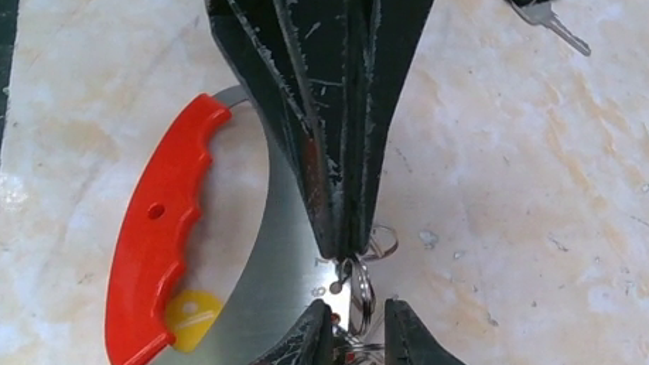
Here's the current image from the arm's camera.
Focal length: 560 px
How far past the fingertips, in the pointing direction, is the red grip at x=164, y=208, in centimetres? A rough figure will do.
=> 6cm
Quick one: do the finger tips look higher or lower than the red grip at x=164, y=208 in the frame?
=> lower
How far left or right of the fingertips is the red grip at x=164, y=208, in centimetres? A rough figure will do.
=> 7cm to the left
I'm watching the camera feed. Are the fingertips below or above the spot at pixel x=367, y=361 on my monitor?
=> above
